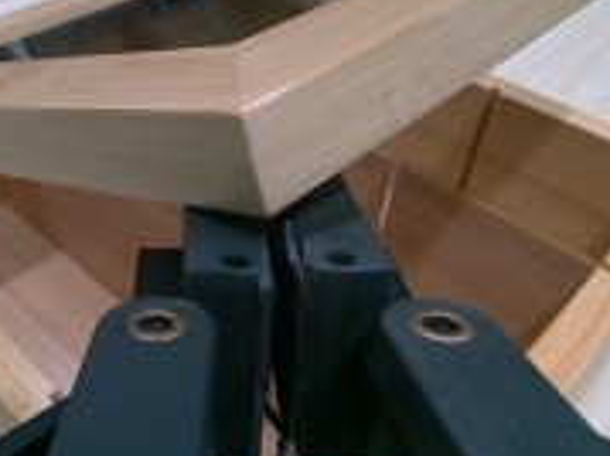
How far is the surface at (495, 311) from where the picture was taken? Looks like 10.1 inches.
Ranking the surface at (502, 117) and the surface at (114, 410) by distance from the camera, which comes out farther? The surface at (502, 117) sits farther back.
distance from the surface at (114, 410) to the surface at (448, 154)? Approximately 11.0 inches.
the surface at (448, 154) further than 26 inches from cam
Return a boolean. false
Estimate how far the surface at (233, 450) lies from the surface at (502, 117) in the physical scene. Approximately 9.6 inches.
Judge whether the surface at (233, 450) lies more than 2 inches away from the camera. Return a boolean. true
